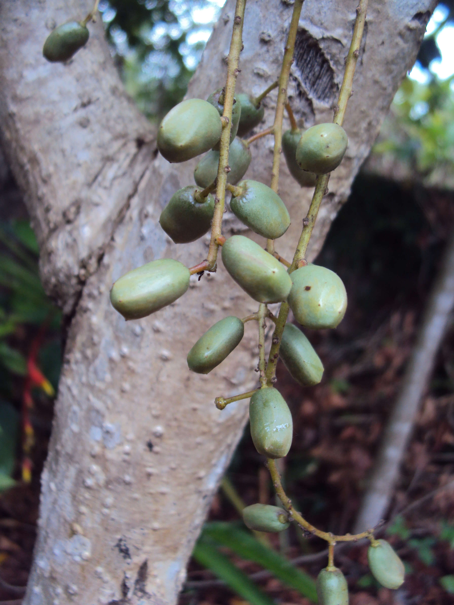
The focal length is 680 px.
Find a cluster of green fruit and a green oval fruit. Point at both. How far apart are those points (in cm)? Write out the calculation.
Cluster of green fruit: at (240, 252), depth ~ 21.9 cm
Green oval fruit: at (149, 288), depth ~ 22.3 cm
Gap across the image ~ 3.2 cm
Depth gap = 22.3 - 21.9 = 0.4 cm
Straight-line distance = sqrt(gap across the image**2 + depth gap**2) = sqrt(3.2**2 + 0.4**2) = 3.2 cm
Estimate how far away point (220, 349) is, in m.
0.238
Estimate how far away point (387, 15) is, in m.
0.326
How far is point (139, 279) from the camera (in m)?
0.225
